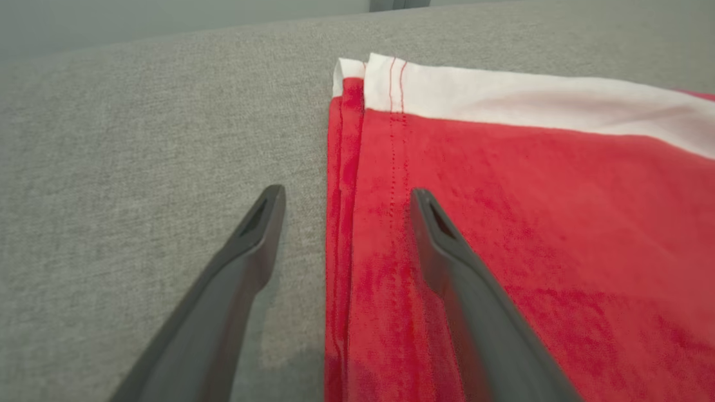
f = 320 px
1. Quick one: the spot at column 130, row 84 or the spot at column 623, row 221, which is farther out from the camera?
The spot at column 130, row 84, by depth.
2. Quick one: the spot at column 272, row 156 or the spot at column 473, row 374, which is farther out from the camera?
The spot at column 272, row 156, by depth.
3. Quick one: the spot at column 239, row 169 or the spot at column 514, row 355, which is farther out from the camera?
The spot at column 239, row 169, by depth.
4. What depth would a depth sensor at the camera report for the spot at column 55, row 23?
The spot at column 55, row 23 sits about 13.3 inches away.
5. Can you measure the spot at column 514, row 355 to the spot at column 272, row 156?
About 3.9 inches apart.
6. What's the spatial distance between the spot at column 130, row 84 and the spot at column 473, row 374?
My estimate is 7.1 inches.
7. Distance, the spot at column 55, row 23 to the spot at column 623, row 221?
I'd say 22.4 inches.
